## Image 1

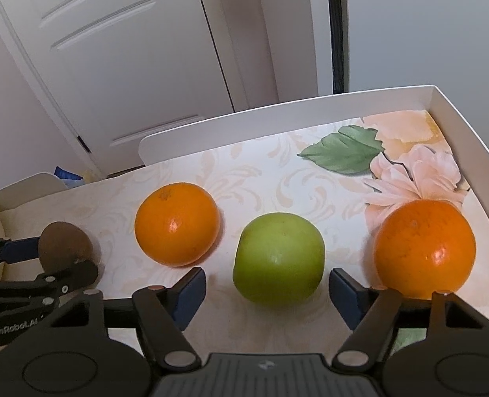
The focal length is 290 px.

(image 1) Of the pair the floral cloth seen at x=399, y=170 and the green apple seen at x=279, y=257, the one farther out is the floral cloth.
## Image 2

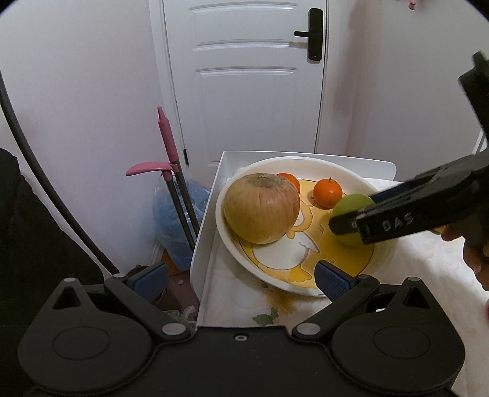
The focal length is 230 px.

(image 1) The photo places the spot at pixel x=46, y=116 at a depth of 1.10m.
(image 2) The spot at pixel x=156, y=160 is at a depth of 1.08m.
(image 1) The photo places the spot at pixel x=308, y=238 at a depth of 0.15m.
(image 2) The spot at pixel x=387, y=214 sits 0.11m from the camera.
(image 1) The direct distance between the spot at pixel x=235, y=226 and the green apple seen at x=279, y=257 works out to 0.07m.
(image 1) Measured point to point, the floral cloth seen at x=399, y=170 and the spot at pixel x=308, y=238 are 0.12m apart.
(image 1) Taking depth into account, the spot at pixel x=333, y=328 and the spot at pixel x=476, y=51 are 0.36m apart.
